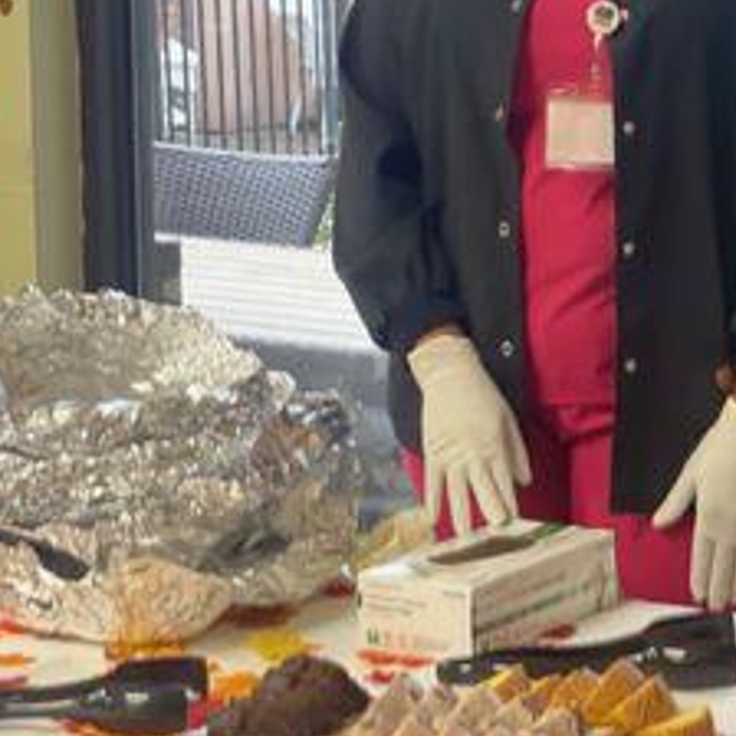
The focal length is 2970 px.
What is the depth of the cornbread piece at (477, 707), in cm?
191.4
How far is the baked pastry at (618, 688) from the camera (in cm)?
196.0
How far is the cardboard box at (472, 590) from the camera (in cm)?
219.7
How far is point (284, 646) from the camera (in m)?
2.244
